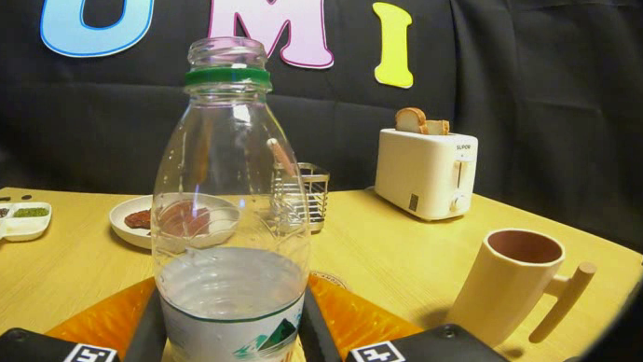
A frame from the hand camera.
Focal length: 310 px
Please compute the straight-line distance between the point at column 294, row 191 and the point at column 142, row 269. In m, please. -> 0.283
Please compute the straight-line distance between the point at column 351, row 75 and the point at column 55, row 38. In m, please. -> 0.721
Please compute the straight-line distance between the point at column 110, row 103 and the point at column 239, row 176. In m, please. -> 0.577
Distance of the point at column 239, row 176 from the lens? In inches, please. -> 3.7
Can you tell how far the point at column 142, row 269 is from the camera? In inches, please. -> 11.3
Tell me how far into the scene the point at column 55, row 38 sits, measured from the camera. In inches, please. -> 15.0
